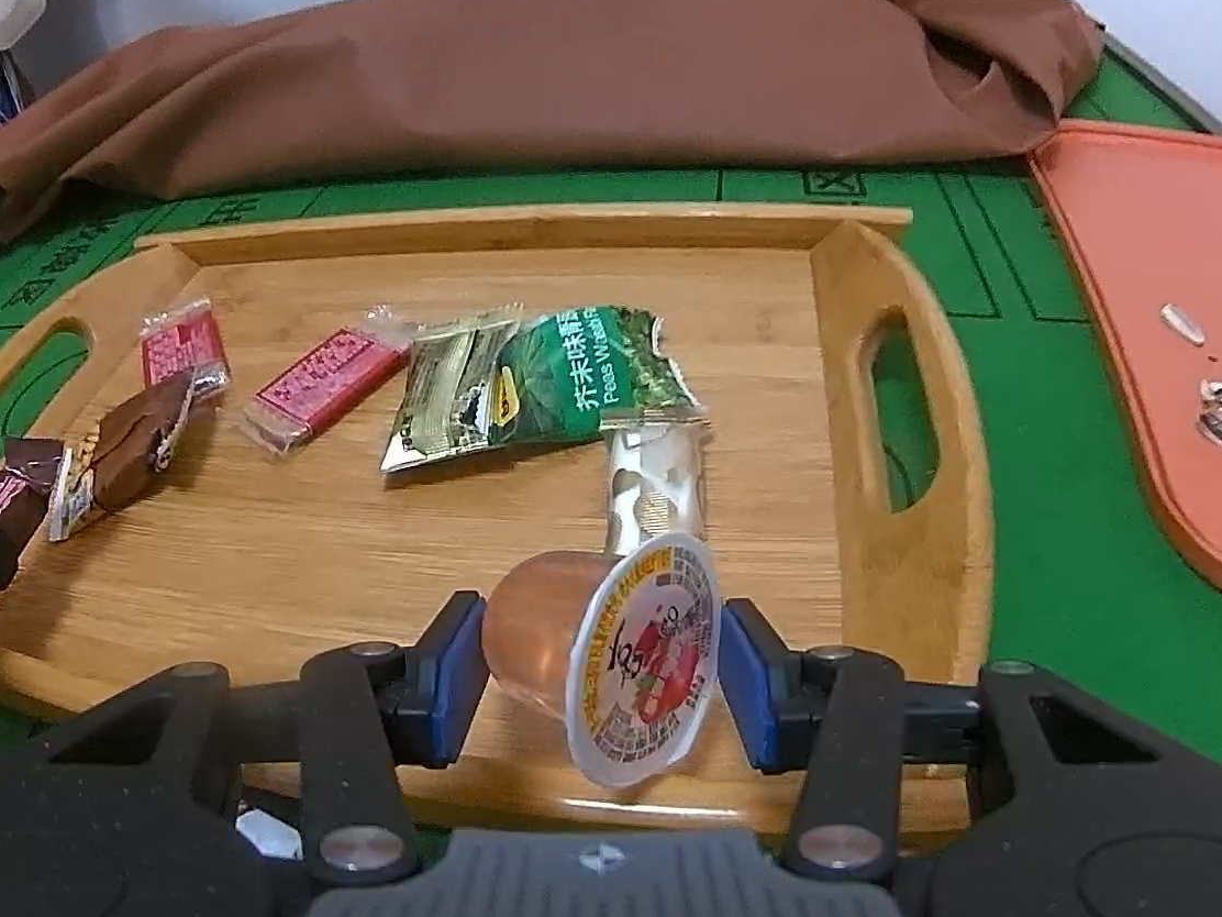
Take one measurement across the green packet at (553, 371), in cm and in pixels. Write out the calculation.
Real size ≈ 8.6 cm
Opposite edges: (403, 396), (665, 354)
Size in the image = √((665 − 403)² + (396 − 354)²) = 265 px
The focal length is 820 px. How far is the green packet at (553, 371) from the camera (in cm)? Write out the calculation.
Distance from the camera = focal length × real size ÷ size in the image = 820 × 8.6 ÷ 265 = 26.6 cm
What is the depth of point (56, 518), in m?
0.23
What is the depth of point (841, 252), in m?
0.31
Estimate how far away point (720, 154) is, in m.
0.42
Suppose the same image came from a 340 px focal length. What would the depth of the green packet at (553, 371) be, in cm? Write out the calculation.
Distance from the camera = focal length × real size ÷ size in the image = 340 × 8.6 ÷ 265 = 11.0 cm
